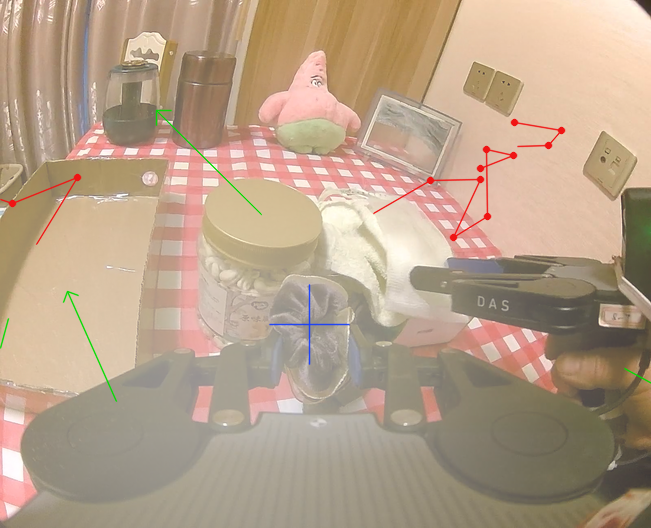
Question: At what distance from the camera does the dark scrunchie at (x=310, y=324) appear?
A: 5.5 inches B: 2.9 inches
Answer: A

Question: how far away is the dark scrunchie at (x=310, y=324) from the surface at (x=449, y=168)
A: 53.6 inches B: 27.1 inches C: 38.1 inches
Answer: B

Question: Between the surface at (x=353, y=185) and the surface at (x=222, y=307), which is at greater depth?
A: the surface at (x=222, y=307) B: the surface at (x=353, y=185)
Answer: B

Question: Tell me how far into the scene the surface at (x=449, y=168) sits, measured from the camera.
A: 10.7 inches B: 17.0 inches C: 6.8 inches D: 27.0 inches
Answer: D

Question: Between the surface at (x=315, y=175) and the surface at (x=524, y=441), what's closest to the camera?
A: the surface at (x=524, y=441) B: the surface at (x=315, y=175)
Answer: A

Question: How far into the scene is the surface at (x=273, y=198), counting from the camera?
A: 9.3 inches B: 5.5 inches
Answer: A

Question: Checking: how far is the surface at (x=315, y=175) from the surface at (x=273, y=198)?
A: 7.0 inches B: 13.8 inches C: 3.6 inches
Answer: B

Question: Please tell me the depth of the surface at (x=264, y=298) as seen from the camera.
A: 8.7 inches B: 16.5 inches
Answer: A

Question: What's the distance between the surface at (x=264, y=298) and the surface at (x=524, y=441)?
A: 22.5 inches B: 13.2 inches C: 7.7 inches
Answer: C

